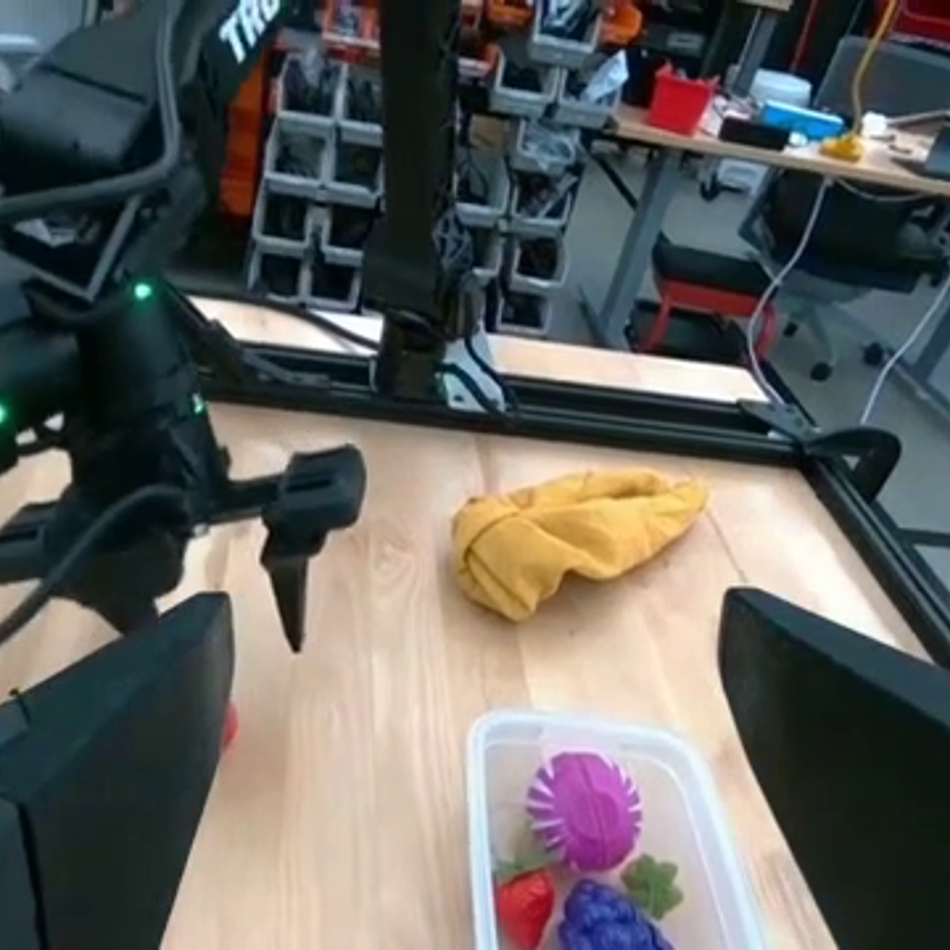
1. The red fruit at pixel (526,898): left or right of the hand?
right
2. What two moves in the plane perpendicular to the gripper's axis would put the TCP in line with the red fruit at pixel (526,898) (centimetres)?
right by 4.9 centimetres, then down by 24.7 centimetres
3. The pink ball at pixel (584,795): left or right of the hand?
right
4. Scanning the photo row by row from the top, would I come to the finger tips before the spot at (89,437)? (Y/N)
N
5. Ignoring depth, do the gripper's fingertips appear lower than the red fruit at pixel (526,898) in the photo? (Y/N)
N
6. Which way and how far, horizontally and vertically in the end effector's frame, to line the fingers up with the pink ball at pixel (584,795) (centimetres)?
right by 8.1 centimetres, then down by 22.5 centimetres
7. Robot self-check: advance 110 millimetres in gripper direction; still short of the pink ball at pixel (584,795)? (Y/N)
Y
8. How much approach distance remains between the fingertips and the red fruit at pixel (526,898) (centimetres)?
about 18.9 centimetres
